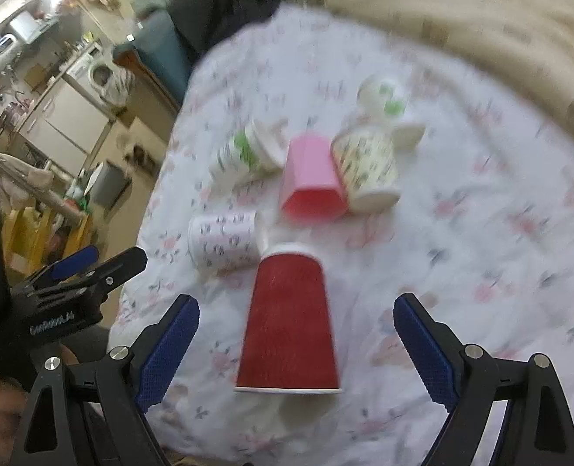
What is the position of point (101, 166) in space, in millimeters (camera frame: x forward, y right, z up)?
(1674, -1440, 502)

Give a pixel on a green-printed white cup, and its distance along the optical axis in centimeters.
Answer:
(248,152), 30.5 centimeters

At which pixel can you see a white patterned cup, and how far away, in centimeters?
[225, 241], 26.2 centimeters

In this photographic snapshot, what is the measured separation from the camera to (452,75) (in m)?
0.29

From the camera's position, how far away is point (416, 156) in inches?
11.22

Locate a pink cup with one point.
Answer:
(312, 178)

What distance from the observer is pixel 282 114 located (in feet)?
1.29

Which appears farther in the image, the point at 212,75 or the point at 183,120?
the point at 212,75

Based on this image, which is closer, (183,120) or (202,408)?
(202,408)

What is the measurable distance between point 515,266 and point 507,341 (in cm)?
7.4

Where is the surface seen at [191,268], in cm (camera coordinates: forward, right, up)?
(32.7, -12.2, -4.5)

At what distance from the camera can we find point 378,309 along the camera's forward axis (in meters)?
0.23

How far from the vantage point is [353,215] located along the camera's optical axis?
0.934 ft

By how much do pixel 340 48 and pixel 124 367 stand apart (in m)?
0.56

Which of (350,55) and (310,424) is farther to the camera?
(350,55)

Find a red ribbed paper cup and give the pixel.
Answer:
(289,322)

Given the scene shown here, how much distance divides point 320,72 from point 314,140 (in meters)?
0.22

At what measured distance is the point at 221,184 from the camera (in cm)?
33.8

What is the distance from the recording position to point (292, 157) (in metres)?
0.28

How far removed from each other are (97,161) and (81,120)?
1.648 feet

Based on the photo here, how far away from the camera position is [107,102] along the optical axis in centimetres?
74.2
